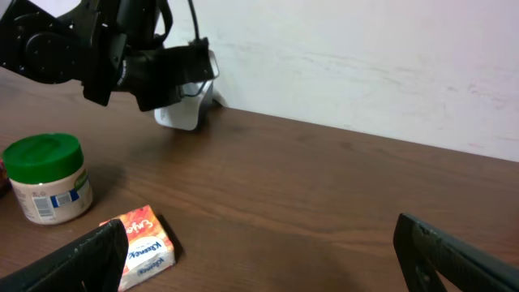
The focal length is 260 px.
how far ahead of the gripper tips is the small jar @ (47, 174) along its axis
=> about 14.4 cm
Does the end effector need a leftward or rightward shift to align with the small jar @ (47, 174)?
=> left
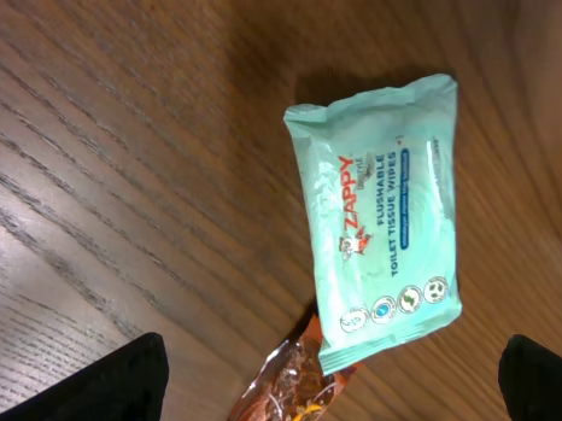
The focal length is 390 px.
how far ahead of the gripper tips is the green packet @ (372, 140) along its axis
=> about 8.3 cm
Does the end effector need a leftward or rightward shift to align with the green packet @ (372, 140)?
=> right
